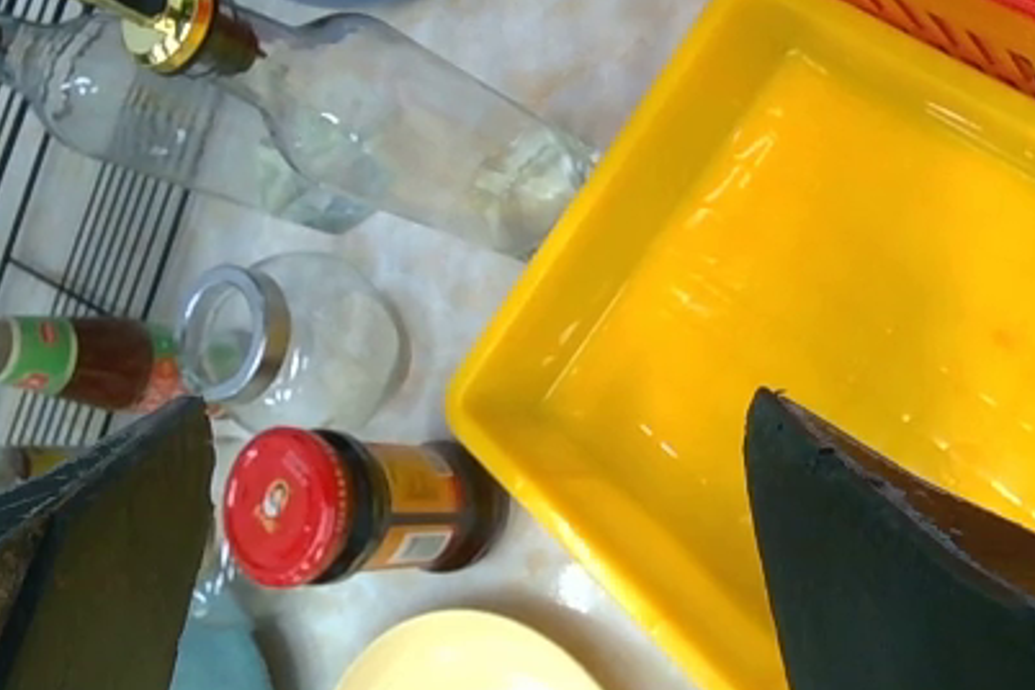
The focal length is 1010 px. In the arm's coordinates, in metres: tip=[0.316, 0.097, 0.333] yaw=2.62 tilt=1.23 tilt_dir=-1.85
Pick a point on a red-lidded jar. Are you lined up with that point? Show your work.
Red-lidded jar: pixel (320, 508)
Where the gripper would land if it went straight down: (917, 514)
Offset right in the image ≈ -0.201 m
Offset up in the image ≈ 0.001 m
Image right, in the arm's axes = (cos(yaw), sin(yaw)) = (cos(2.62), sin(2.62)) = (-0.867, 0.498)
Image up, in the arm's axes = (-sin(yaw), cos(yaw)) = (-0.498, -0.867)
Move = offset right · image right + offset up · image up = -0.201 · (-0.867, 0.498) + 0.001 · (-0.498, -0.867) = (0.174, -0.101) m
Target = tip + move = (0.316, 0.097) + (0.174, -0.101) = (0.490, -0.004) m
Distance to move = √(0.174² + (-0.101)²) = 0.201 m
Lined up (within 0.02 m)? 0.201 ≥ 0.02, so no
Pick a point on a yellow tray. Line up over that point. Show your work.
Yellow tray: pixel (830, 217)
Where the gripper would land if it went straight down: (917, 514)
Offset right in the image ≈ -0.023 m
Offset up in the image ≈ 0.129 m
Image right, in the arm's axes = (cos(yaw), sin(yaw)) = (cos(2.62), sin(2.62)) = (-0.867, 0.498)
Image up, in the arm's axes = (-sin(yaw), cos(yaw)) = (-0.498, -0.867)
Move = offset right · image right + offset up · image up = -0.023 · (-0.867, 0.498) + 0.129 · (-0.498, -0.867) = (-0.044, -0.123) m
Target = tip + move = (0.316, 0.097) + (-0.044, -0.123) = (0.272, -0.026) m
Distance to move = √((-0.044)² + (-0.123)²) = 0.131 m
Lined up to begin with (within 0.02 m)? 0.131 ≥ 0.02, so no
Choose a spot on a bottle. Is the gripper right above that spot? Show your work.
Bottle: pixel (189, 135)
Where the gripper would land if it went straight down: (917, 514)
Offset right in the image ≈ -0.283 m
Offset up in the image ≈ 0.175 m
Image right, in the arm's axes = (cos(yaw), sin(yaw)) = (cos(2.62), sin(2.62)) = (-0.867, 0.498)
Image up, in the arm's axes = (-sin(yaw), cos(yaw)) = (-0.498, -0.867)
Move = offset right · image right + offset up · image up = -0.283 · (-0.867, 0.498) + 0.175 · (-0.498, -0.867) = (0.158, -0.293) m
Target = tip + move = (0.316, 0.097) + (0.158, -0.293) = (0.474, -0.196) m
Distance to move = √(0.158² + (-0.293)²) = 0.333 m
Lined up (within 0.02 m)? 0.333 ≥ 0.02, so no
